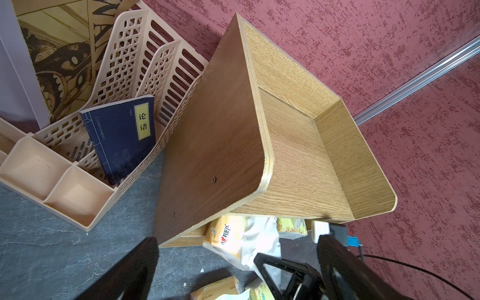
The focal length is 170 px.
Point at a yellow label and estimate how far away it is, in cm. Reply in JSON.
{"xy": [142, 119], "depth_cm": 38.8}
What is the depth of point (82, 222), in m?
0.338
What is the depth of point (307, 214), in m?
0.257
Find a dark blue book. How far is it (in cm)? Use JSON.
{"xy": [119, 123], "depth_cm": 34.5}
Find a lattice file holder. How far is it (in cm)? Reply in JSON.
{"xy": [50, 168], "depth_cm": 33.2}
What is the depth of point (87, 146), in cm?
41.1
